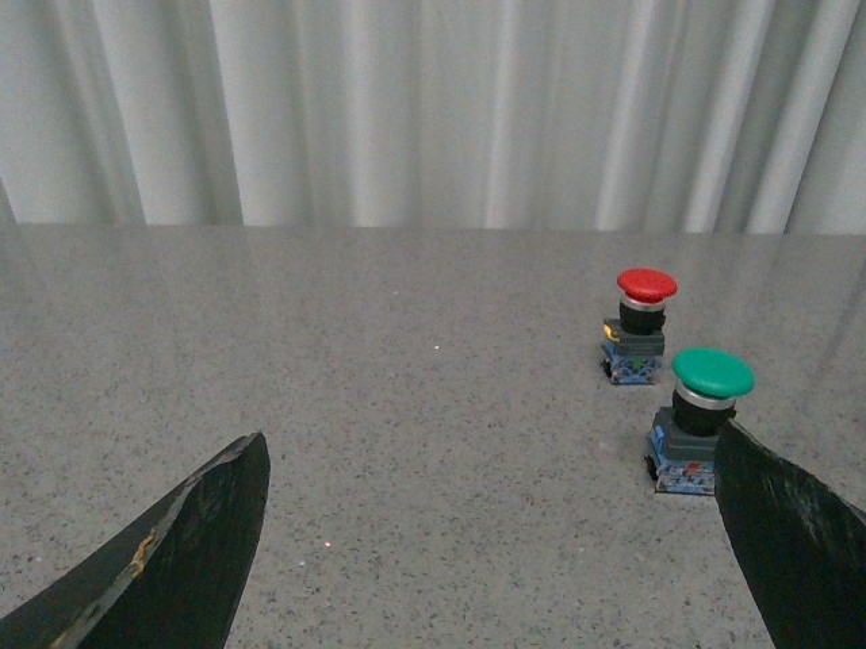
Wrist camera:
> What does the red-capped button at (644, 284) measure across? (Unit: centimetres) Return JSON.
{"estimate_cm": 3.7}
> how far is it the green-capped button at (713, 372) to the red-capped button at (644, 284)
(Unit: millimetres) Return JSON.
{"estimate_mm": 100}
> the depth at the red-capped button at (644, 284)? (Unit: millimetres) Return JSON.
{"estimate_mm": 349}
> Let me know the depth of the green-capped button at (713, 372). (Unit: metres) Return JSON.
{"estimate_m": 0.263}
